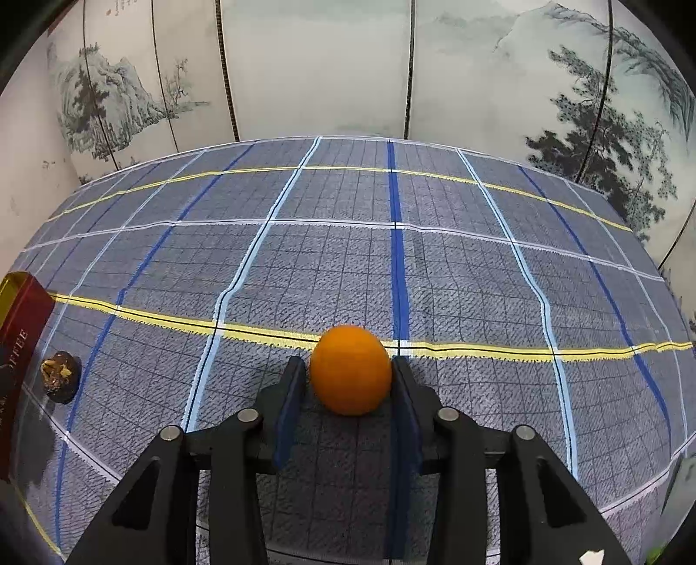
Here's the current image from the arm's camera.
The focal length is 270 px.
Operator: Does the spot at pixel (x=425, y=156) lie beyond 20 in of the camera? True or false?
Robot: false
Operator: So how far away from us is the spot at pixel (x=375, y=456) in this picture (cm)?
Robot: approx. 10 cm
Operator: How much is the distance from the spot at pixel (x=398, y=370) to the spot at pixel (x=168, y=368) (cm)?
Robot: approx. 13 cm
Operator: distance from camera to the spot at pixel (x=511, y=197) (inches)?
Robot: approx. 10 in
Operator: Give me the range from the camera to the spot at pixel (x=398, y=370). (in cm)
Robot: approx. 10 cm
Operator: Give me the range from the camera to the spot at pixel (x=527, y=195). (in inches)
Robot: approx. 10 in
